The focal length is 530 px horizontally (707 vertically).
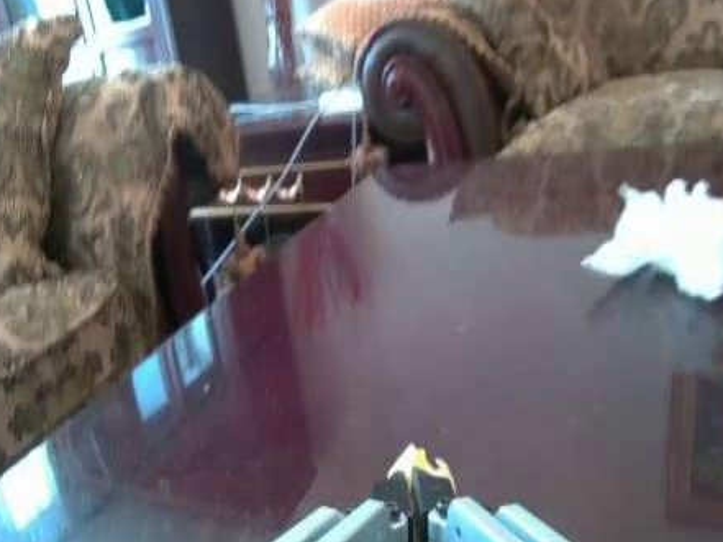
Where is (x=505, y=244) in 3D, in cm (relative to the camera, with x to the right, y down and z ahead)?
(12.8, -1.8, 47.1)

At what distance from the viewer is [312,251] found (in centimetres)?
55.9

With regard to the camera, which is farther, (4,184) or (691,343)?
(4,184)

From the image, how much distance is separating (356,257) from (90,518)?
30.2 cm

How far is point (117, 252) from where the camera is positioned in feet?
2.974

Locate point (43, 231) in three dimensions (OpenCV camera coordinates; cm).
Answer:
(-53.0, -4.8, 90.0)

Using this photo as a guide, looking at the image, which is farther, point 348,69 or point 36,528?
point 348,69

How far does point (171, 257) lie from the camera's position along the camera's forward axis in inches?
36.70

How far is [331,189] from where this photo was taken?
1.446 meters

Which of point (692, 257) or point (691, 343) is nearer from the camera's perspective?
point (691, 343)

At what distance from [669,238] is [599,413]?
15.2 cm

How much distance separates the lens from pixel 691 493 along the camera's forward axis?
0.205 meters

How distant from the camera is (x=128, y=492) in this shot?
0.280 meters

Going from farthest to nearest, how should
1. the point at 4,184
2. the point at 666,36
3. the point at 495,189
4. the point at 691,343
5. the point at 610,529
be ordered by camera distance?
1. the point at 666,36
2. the point at 4,184
3. the point at 495,189
4. the point at 691,343
5. the point at 610,529

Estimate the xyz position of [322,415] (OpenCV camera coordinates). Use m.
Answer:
(-0.023, 0.062, 0.305)

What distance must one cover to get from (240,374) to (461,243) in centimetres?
23.2

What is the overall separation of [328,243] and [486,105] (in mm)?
716

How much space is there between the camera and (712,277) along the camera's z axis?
32.6cm

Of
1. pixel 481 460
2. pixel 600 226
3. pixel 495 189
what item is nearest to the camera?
pixel 481 460

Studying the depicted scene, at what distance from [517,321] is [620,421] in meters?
0.109

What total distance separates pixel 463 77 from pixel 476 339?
35.37 inches

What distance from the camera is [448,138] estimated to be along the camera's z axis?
1.186 metres

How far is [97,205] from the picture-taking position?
918mm
